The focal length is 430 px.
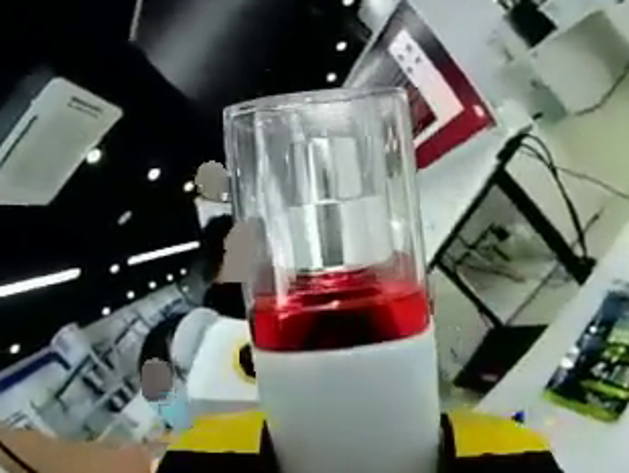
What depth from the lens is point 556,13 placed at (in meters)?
2.637

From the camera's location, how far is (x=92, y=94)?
2.314 meters

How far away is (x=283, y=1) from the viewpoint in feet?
1.894

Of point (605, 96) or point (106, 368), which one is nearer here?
point (605, 96)

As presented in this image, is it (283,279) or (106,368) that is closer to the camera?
(283,279)

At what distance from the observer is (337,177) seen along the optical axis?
0.253 ft

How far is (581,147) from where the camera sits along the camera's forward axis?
106.28 inches

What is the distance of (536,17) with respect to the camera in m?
2.887

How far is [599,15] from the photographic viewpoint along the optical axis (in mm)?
2697

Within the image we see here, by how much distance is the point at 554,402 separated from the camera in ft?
1.119

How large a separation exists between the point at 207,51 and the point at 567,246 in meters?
0.775

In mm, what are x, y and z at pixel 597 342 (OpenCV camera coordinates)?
(275, 107, 347)

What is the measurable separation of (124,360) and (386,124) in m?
5.391

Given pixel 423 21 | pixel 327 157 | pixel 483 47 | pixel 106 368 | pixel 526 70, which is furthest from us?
pixel 106 368

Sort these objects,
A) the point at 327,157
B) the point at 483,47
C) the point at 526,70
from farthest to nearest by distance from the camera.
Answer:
the point at 483,47 → the point at 526,70 → the point at 327,157

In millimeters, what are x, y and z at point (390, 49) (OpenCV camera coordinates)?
(113, -288, 610)

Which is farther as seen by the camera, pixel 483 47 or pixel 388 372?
pixel 483 47

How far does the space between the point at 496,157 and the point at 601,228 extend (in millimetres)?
1740

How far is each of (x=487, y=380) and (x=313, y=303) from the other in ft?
5.701

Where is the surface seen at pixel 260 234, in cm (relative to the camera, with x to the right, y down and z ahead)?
(-1.0, 0.0, 8.2)

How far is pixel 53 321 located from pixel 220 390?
552.3 centimetres

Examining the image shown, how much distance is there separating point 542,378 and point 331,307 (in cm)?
40.6

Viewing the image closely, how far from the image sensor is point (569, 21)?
257.7cm
